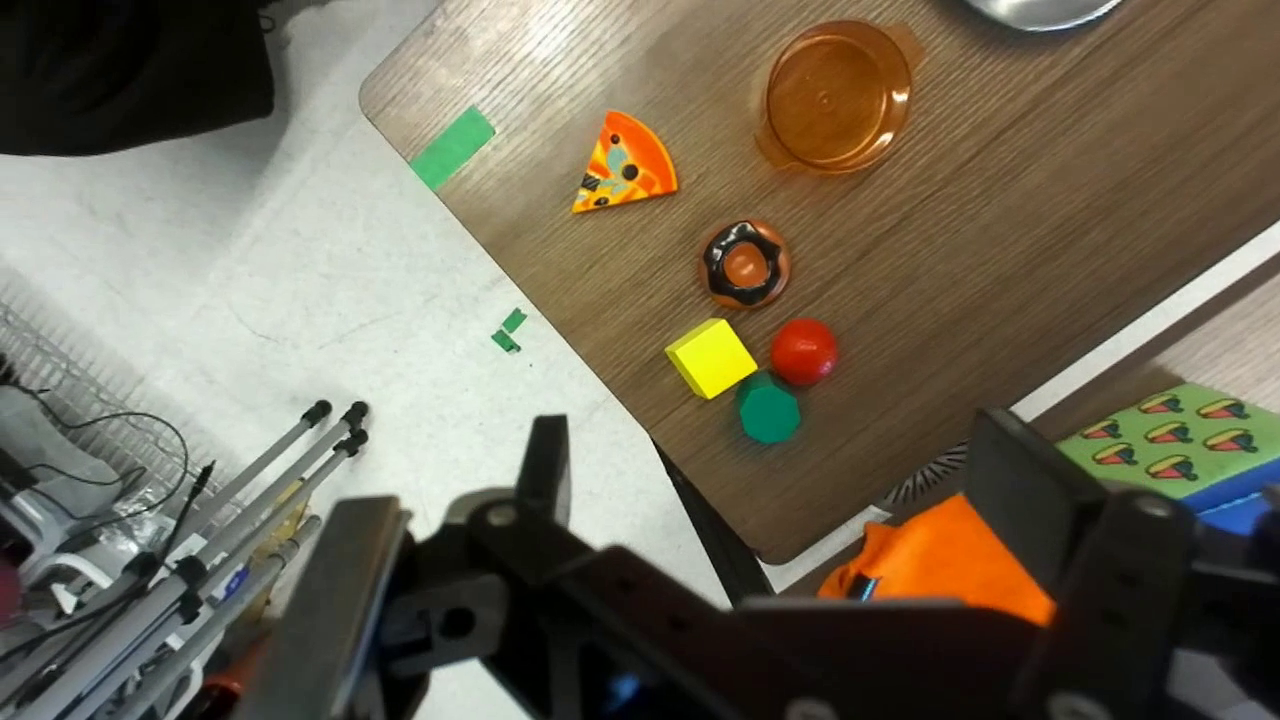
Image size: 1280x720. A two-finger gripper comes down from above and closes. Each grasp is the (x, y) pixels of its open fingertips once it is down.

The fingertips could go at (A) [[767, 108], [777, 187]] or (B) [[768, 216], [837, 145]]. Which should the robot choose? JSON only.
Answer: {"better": "A", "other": "blocked"}

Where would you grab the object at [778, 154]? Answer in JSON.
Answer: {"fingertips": [[755, 177], [798, 135]]}

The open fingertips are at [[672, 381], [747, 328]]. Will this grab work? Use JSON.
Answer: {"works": true}

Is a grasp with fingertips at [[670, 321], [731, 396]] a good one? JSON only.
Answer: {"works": false, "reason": "blocked"}

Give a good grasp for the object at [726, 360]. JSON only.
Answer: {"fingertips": [[667, 381], [752, 327]]}

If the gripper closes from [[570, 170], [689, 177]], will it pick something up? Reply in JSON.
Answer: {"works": true}

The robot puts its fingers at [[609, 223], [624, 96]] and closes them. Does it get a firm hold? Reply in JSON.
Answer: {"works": true}

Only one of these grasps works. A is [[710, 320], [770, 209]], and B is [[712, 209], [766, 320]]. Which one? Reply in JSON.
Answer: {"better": "B", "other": "blocked"}

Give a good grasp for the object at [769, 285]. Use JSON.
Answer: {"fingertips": [[687, 270], [797, 262]]}

